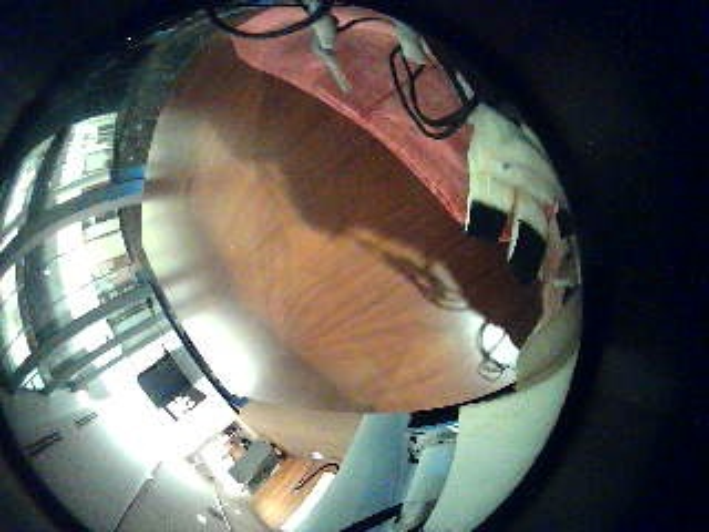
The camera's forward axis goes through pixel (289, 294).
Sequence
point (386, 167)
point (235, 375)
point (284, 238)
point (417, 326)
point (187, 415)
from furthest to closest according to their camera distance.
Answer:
point (187, 415), point (235, 375), point (284, 238), point (417, 326), point (386, 167)

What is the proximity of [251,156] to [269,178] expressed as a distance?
30mm

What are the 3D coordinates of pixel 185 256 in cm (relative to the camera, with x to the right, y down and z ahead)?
(-17.7, -6.7, 25.3)

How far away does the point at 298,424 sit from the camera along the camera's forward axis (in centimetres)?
222.4

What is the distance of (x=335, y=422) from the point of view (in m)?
1.626

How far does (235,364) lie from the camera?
12.39 inches

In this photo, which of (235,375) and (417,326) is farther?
(235,375)

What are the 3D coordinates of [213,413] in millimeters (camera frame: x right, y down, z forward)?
(-2948, 4724, 5365)

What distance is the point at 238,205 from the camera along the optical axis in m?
0.143

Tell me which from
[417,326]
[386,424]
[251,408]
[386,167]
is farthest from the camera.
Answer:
[251,408]

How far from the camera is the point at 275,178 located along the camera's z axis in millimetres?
111

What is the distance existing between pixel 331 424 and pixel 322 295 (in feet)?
7.570

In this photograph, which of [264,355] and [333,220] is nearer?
[333,220]

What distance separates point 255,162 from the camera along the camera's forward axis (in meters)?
0.113

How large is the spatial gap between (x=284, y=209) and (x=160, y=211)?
12.04 inches

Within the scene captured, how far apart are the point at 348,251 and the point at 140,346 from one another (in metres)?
5.113

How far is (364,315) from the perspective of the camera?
11.7cm

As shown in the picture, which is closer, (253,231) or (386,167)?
(386,167)

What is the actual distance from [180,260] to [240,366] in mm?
234

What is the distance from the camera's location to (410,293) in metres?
0.091

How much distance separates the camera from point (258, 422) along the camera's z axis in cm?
345.0

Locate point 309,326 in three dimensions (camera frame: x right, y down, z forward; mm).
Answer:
(20, 30, 155)

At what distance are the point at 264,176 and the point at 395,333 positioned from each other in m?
0.158
